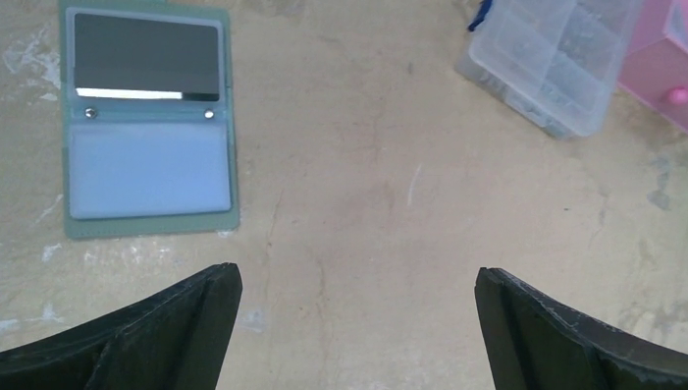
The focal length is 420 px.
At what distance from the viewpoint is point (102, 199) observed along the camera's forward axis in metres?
0.28

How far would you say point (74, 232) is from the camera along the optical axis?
27.8cm

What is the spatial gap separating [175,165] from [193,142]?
0.77 inches

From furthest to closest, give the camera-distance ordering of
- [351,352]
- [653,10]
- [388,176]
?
[653,10] → [388,176] → [351,352]

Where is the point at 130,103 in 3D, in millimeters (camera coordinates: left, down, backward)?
(139, -60, -289)

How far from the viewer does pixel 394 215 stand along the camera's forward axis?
0.34 metres

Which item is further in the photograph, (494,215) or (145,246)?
(494,215)

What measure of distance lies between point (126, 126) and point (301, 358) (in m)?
0.20

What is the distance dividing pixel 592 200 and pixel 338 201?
25.4 cm

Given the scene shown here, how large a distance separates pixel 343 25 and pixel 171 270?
0.742ft

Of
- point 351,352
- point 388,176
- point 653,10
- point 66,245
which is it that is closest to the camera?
point 66,245

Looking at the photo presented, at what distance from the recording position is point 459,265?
1.149ft

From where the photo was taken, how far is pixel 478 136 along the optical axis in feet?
1.20

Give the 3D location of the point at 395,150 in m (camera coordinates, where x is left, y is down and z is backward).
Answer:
(-0.042, -0.036, -0.345)

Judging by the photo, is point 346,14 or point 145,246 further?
point 346,14

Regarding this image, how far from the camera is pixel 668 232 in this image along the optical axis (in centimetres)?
41.6

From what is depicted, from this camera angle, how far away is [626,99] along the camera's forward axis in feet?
1.37

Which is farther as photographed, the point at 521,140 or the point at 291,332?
the point at 521,140

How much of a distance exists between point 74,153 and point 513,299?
27.8 cm

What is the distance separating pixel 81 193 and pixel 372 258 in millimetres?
201

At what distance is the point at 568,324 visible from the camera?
8.7cm

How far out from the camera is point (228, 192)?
29.9cm

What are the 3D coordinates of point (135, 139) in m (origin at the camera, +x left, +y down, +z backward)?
(0.135, -0.036, -0.288)
